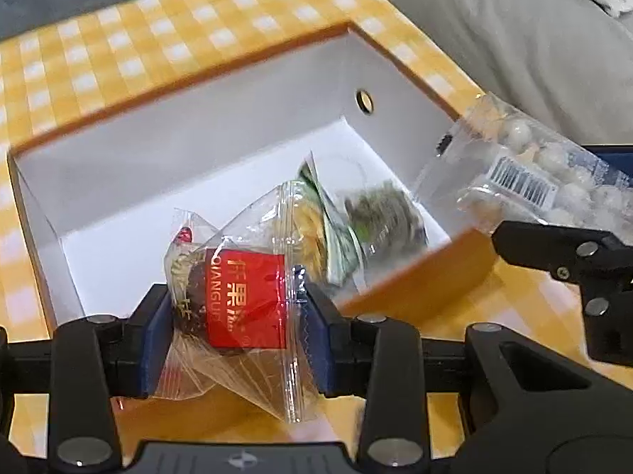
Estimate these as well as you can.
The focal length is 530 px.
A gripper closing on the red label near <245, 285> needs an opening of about 0.020 m.
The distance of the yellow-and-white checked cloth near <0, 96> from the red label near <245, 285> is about 0.546 m.
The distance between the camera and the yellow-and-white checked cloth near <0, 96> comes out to 0.582 m.
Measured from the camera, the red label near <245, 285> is 0.132 m away.
